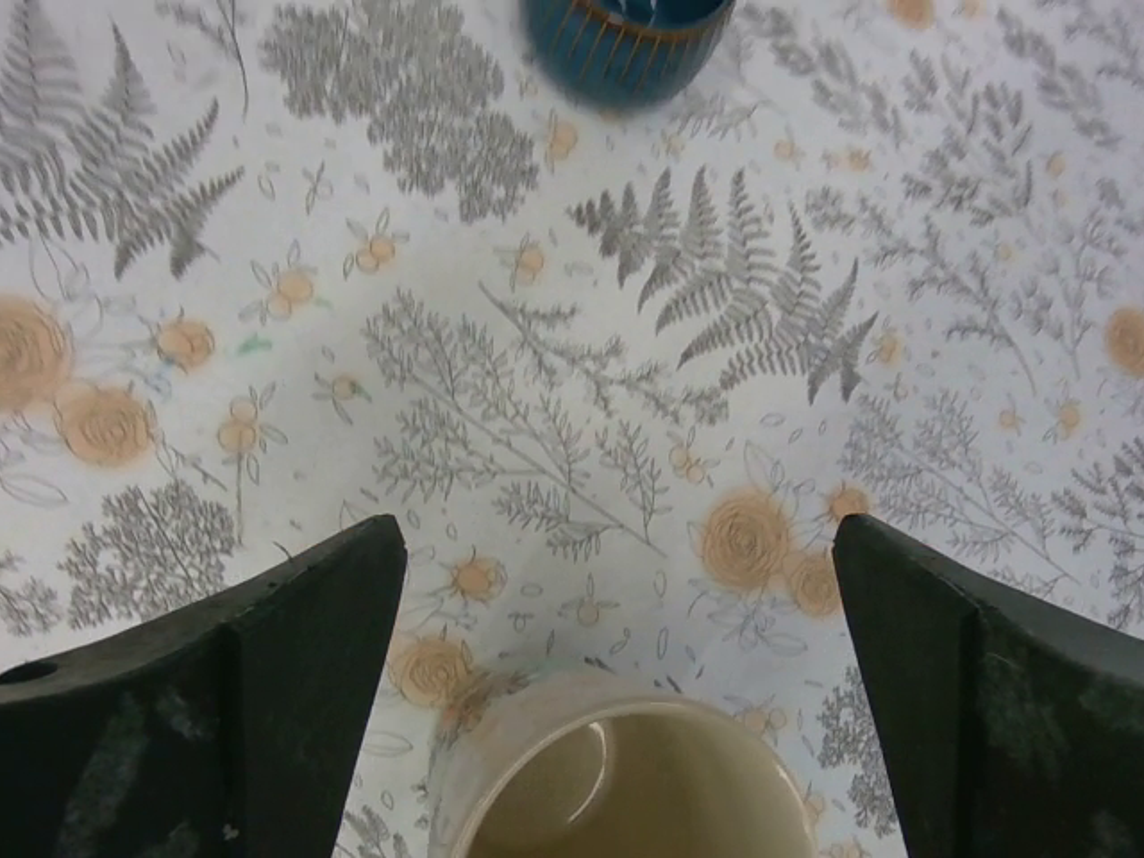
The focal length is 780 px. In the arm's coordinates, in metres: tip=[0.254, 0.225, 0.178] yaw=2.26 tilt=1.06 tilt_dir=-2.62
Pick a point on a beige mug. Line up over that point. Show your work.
Beige mug: at (590, 767)
Spot straight below the gripper: (502, 549)
Offset right in the picture ≈ 0.036 m
Offset up in the picture ≈ -0.087 m
Picture right, in the arm's axes = (cos(yaw), sin(yaw)) = (cos(2.26), sin(2.26)) = (-0.636, 0.772)
Picture up, in the arm's axes = (-sin(yaw), cos(yaw)) = (-0.772, -0.636)
Move = offset right · picture right + offset up · picture up = 0.036 · (-0.636, 0.772) + (-0.087) · (-0.772, -0.636) = (0.044, 0.083) m
New position = tip + move = (0.254, 0.225) + (0.044, 0.083) = (0.298, 0.308) m
Distance to move = √(0.044² + 0.083²) = 0.094 m
Lined up to begin with (within 0.02 m)? 0.094 ≥ 0.02, so no
